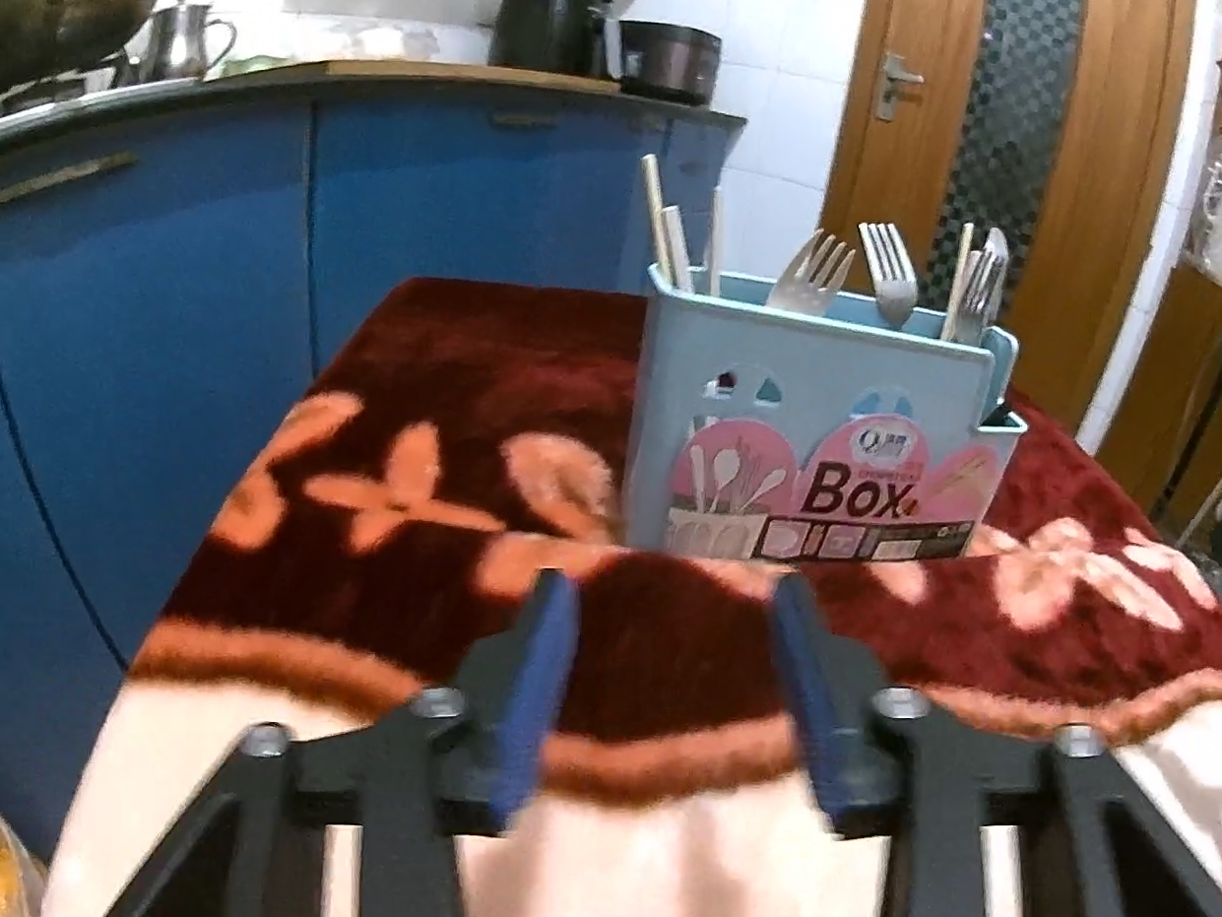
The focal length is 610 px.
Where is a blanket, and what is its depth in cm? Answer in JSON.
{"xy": [671, 882], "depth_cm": 13.6}
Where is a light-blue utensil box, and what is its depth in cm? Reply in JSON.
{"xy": [807, 374], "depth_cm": 23.1}
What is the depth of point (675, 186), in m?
1.355
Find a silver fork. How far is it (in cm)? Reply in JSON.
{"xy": [895, 286], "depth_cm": 28.7}
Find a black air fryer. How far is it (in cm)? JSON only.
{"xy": [555, 1], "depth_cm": 99.0}
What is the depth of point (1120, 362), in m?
1.284
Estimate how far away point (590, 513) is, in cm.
29.7
